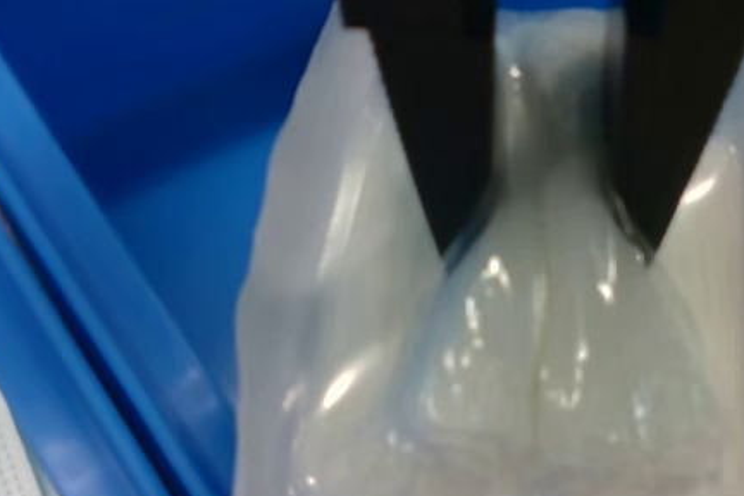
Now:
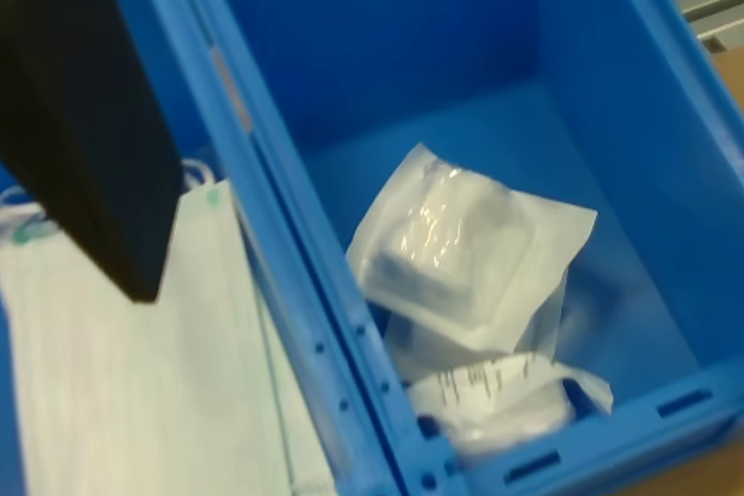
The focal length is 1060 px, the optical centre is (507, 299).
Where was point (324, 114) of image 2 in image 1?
[121, 138]
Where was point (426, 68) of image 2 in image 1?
[292, 42]
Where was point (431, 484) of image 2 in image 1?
out of view
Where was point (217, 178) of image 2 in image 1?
out of view
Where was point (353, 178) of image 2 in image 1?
[188, 242]
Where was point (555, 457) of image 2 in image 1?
out of view
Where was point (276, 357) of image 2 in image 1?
out of view
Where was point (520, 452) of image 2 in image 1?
out of view
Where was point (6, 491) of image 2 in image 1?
out of view
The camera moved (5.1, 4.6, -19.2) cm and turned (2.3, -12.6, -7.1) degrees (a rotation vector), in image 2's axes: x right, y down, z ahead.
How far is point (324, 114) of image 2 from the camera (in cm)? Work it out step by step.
Match in image 1: (121, 138)
Lens distortion: small
With the camera's turn undone = (121, 138) rotated by (-2.3, 12.6, 7.1) degrees = (389, 159)
Disparity in x = 389 - 324 = 65 px
Pixels from centre = 389 - 507 = -118 px
Depth = (focal length · move right - pixels from centre · move ahead) / disparity = (1060 · 5.1 - (-118) · (-19.2)) / 65 = (5406 - 2265.6) / 65 = 3140.4 / 65 = 48.3 cm
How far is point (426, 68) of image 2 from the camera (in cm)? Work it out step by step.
Match in image 1: (292, 42)
Lens distortion: small
With the camera's turn undone = (292, 42) rotated by (-2.3, 12.6, 7.1) degrees = (558, 81)
Disparity in x = 558 - 426 = 132 px
Pixels from centre = 558 - 507 = 51 px
Depth = (focal length · move right - pixels from centre · move ahead) / disparity = (1060 · 5.1 - 51 · (-19.2)) / 132 = (5406 - (-979.2)) / 132 = 6385.2 / 132 = 48.4 cm
